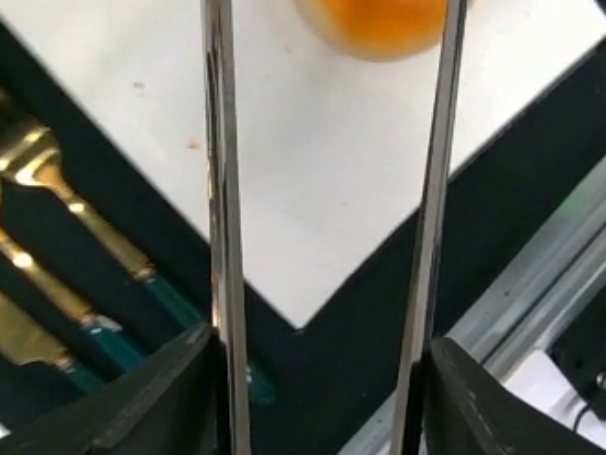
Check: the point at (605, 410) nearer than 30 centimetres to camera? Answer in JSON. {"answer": false}
